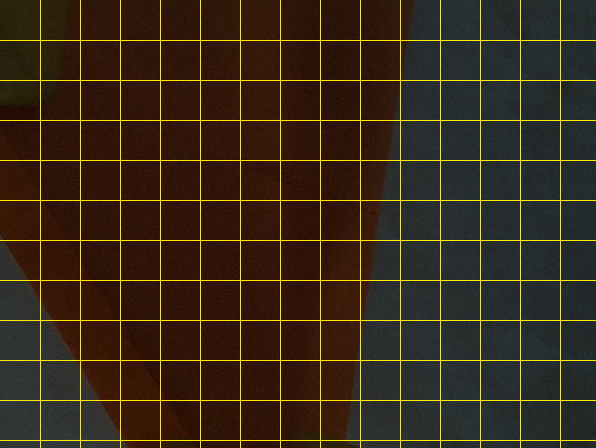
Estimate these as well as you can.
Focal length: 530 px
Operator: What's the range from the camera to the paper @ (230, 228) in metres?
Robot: 0.108 m
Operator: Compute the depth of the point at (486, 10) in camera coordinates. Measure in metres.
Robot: 0.138 m
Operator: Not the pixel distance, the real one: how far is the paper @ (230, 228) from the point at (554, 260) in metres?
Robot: 0.077 m
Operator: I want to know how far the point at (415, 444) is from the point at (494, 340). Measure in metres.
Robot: 0.030 m
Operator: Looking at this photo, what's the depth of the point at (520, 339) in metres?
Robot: 0.122 m
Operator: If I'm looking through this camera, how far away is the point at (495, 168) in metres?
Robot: 0.130 m
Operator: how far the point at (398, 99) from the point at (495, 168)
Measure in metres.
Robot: 0.028 m
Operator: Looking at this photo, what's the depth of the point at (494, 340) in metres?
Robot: 0.121 m
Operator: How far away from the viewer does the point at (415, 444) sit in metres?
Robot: 0.112 m
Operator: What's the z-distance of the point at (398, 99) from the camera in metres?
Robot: 0.129 m
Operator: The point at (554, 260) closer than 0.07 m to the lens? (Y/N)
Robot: N
